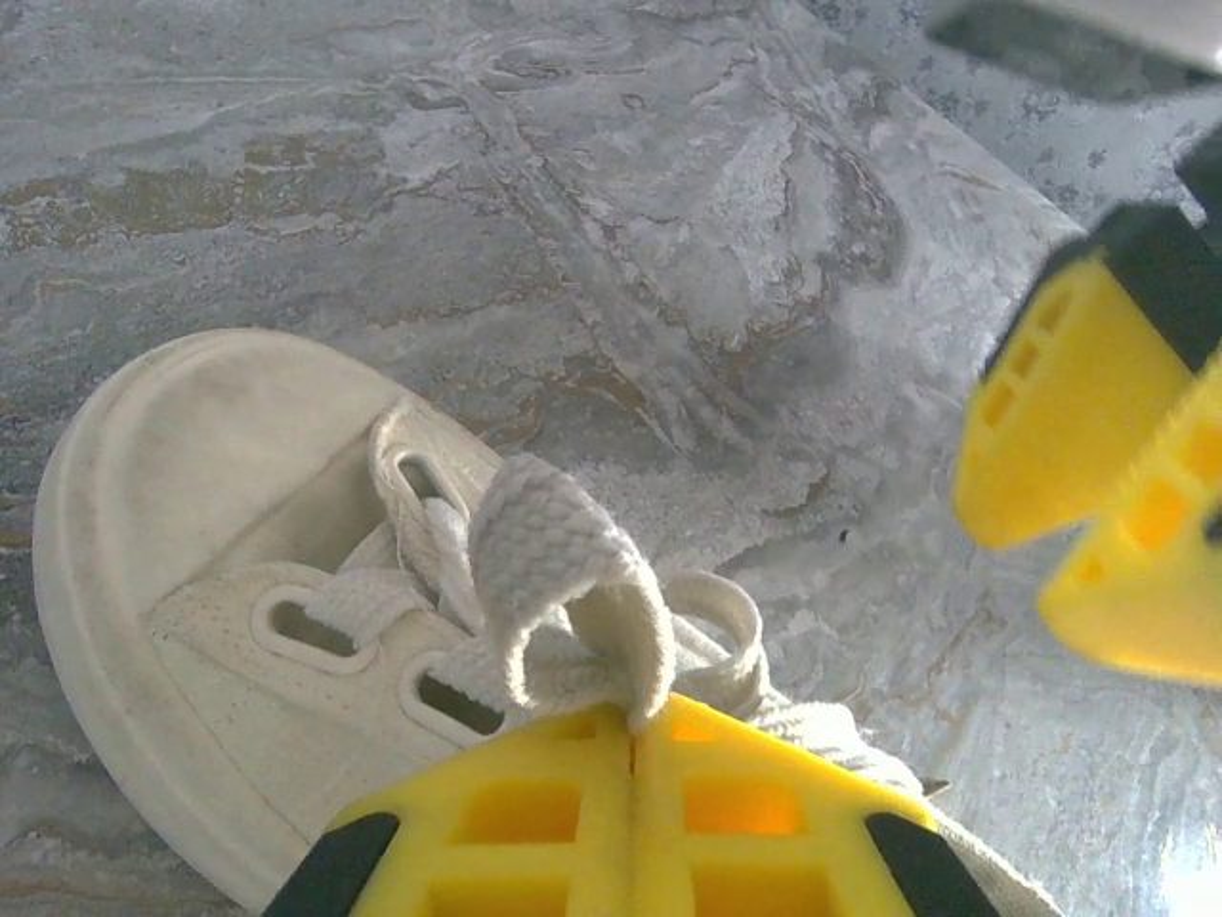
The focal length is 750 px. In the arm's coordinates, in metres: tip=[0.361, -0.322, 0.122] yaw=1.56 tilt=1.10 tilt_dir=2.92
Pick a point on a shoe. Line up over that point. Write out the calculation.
Shoe: at (308, 593)
Where the gripper would land: (462, 851)
Gap right in the image ≈ -0.044 m
Gap up in the image ≈ 0.033 m
Image right, in the arm's axes = (cos(yaw), sin(yaw)) = (cos(1.56), sin(1.56)) = (0.011, 1.000)
Image up, in the arm's axes = (-sin(yaw), cos(yaw)) = (-1.000, 0.011)
Move = gap right * image right + gap up * image up = -0.044 * (0.011, 1.000) + 0.033 * (-1.000, 0.011) = (-0.033, -0.044) m
New position = tip + move = (0.361, -0.322) + (-0.033, -0.044) = (0.328, -0.366) m
Length of the move = sqrt((-0.033)^2 + (-0.044)^2) = 0.055 m
Lined up already (within 0.02 m)? 0.055 >= 0.02, so no
